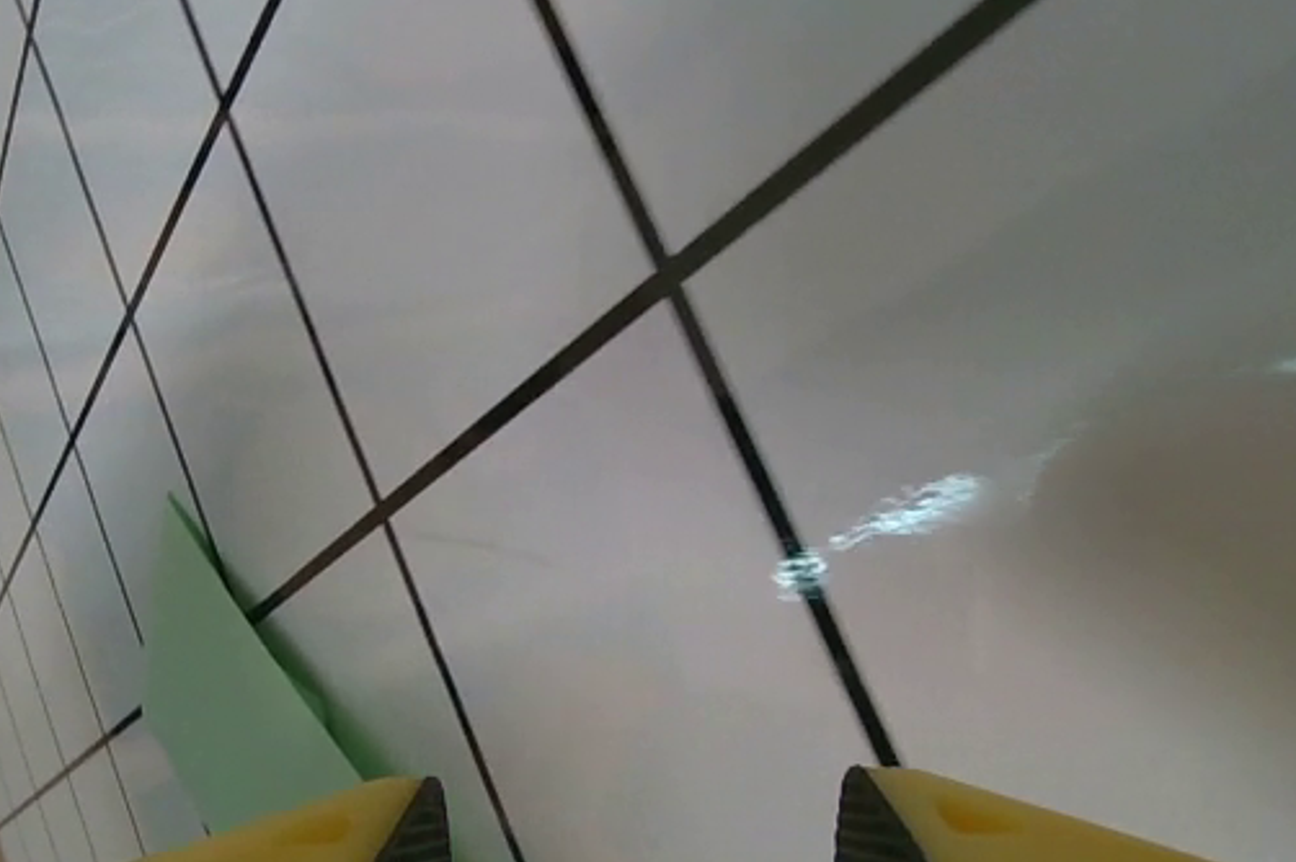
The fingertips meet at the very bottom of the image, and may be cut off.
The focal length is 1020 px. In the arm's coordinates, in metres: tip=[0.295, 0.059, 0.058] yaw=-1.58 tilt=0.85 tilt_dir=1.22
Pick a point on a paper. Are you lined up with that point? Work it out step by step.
Paper: pixel (225, 685)
Spot straight below the gripper: (922, 671)
Offset right in the picture ≈ -0.229 m
Offset up in the picture ≈ -0.077 m
Picture right, in the arm's axes = (cos(yaw), sin(yaw)) = (cos(-1.58), sin(-1.58)) = (-0.009, -1.000)
Picture up, in the arm's axes = (-sin(yaw), cos(yaw)) = (1.000, -0.009)
Move = offset right · picture right + offset up · picture up = -0.229 · (-0.009, -1.000) + (-0.077) · (1.000, -0.009) = (-0.075, 0.230) m
Target = tip + move = (0.295, 0.059) + (-0.075, 0.230) = (0.220, 0.289) m
Distance to move = √((-0.075)² + 0.230²) = 0.242 m
Lined up (within 0.02 m)? 0.242 ≥ 0.02, so no
